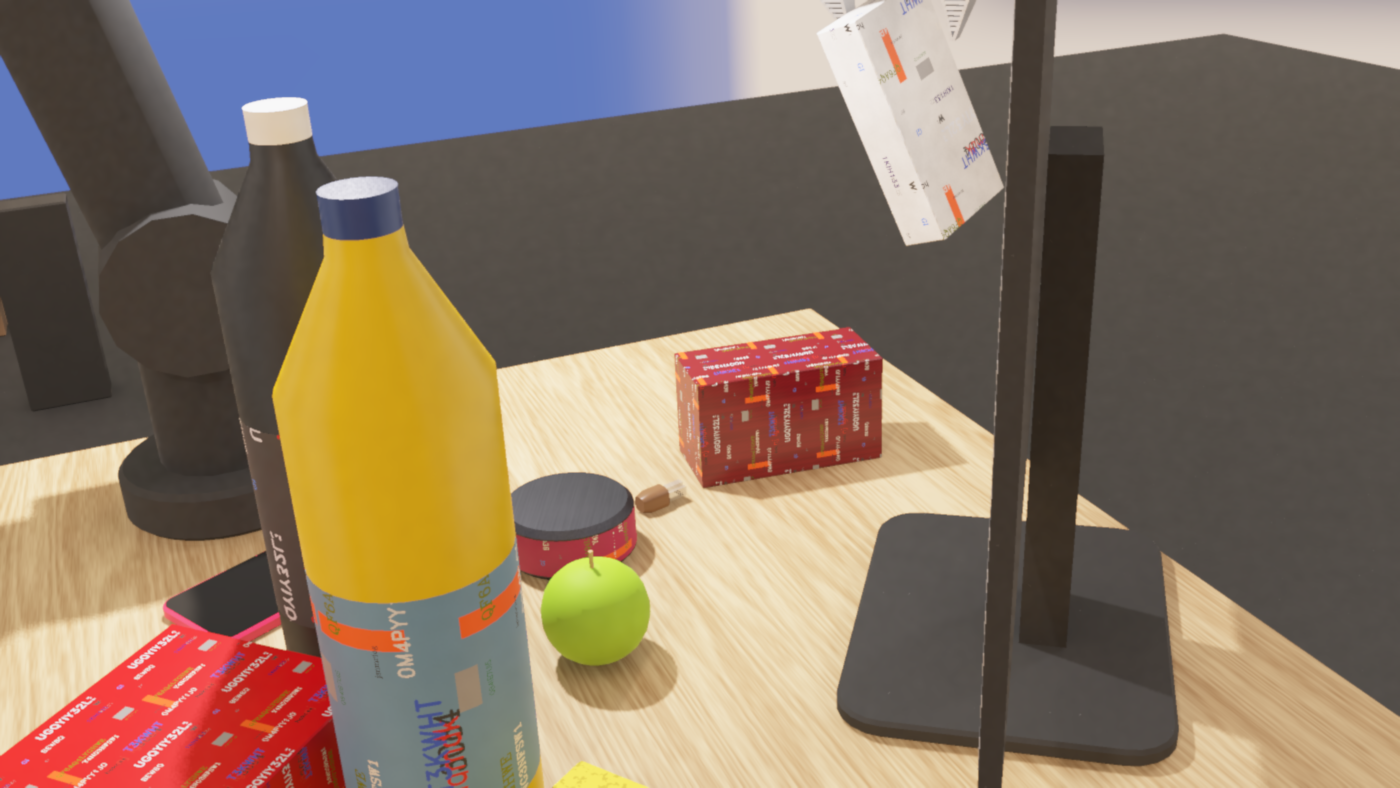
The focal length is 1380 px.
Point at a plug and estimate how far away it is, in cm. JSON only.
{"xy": [659, 496], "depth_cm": 91.5}
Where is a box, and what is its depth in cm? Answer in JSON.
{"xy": [912, 115], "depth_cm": 103.6}
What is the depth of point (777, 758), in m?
0.69
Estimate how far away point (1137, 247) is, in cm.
371.0
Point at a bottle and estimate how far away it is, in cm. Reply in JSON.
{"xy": [405, 514], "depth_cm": 52.9}
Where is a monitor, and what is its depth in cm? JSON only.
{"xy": [939, 561], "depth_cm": 82.8}
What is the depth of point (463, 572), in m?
0.55
